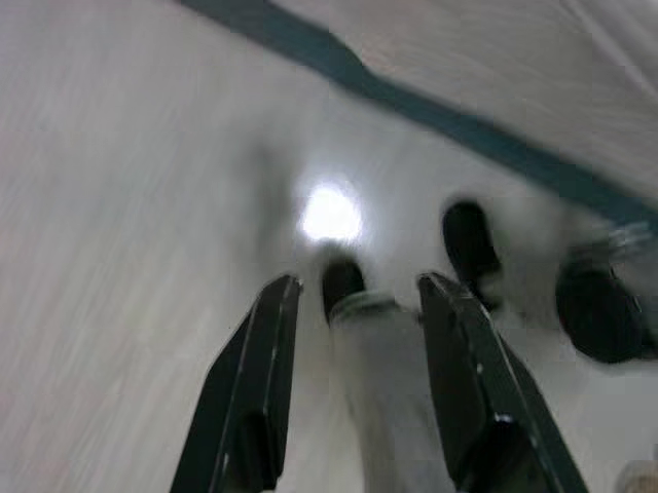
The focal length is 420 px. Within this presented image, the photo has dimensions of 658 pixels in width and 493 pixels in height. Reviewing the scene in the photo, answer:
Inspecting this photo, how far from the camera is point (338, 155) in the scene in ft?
2.208

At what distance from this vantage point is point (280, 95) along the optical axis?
0.665 metres

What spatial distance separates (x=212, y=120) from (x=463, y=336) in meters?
0.661

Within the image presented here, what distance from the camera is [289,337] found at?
0.086 meters

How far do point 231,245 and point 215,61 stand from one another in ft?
0.967

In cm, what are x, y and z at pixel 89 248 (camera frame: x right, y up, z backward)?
(-39.2, -0.5, -67.2)

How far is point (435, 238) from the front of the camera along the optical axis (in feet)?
2.252

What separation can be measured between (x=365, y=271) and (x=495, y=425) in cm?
61.5

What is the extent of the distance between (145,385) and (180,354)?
7.8 centimetres

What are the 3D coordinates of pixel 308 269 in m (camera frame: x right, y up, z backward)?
(-0.038, -0.040, -0.679)

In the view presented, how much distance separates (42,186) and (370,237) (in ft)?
1.752

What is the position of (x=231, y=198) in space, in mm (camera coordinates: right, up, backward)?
(-162, 74, -672)

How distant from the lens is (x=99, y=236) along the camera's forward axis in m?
0.672

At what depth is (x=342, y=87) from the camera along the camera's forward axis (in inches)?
25.89

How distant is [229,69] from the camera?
26.06 inches

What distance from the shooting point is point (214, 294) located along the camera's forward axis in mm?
679

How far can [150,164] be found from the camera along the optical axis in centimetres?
66.8
